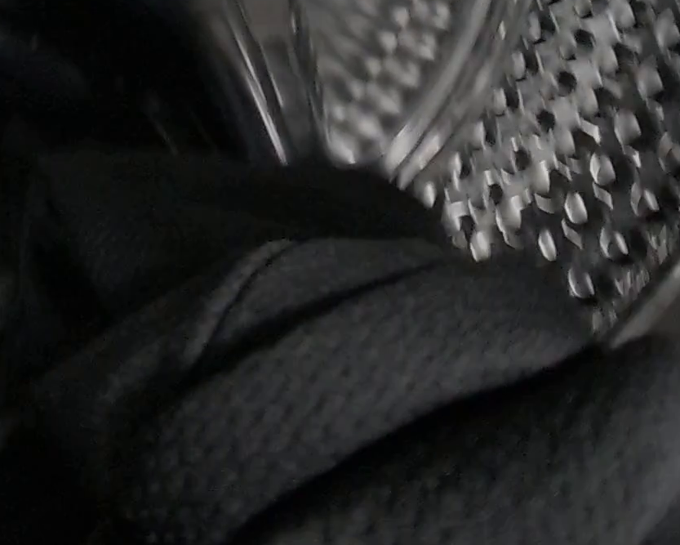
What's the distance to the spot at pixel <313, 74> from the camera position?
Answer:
About 21.6 centimetres
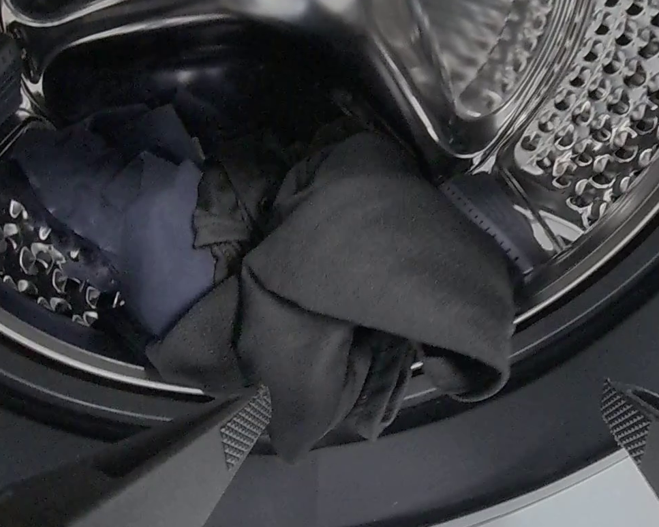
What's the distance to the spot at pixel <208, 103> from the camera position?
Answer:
About 28.2 centimetres
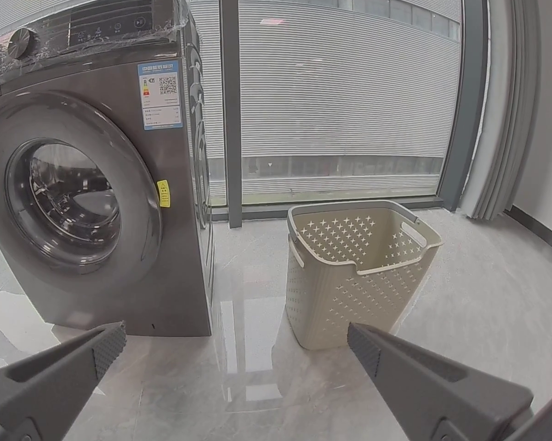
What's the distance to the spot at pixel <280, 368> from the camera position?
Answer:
About 60.8 centimetres
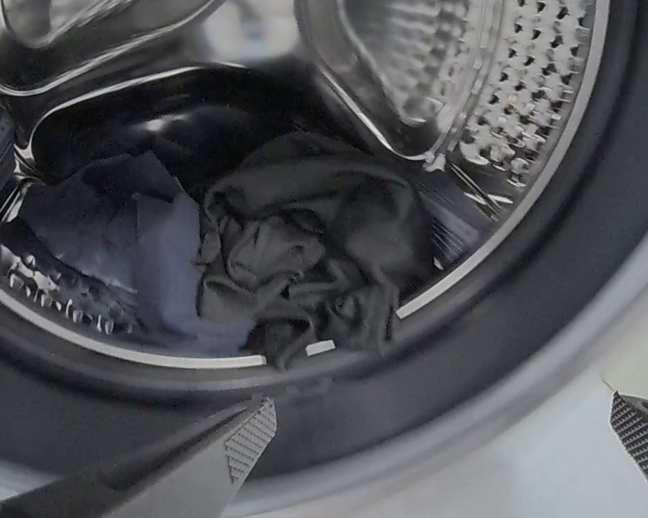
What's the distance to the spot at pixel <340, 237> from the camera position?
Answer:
About 24.7 centimetres
